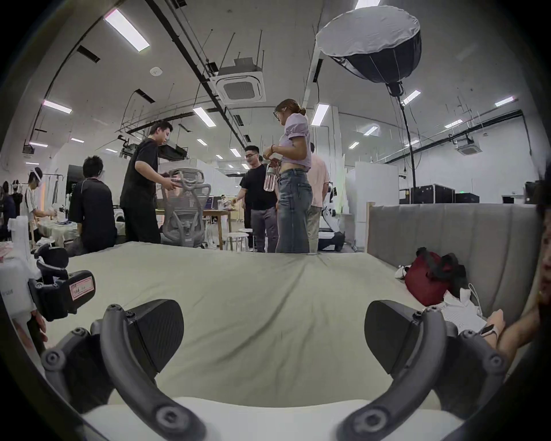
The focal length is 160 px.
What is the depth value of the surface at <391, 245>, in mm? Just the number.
781
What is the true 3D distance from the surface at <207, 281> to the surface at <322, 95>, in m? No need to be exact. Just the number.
6.22
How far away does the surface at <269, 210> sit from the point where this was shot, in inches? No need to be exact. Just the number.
82
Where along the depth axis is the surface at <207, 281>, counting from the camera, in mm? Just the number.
602
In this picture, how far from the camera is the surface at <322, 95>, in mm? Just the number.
4386
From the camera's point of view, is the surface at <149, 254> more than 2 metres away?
Nope.
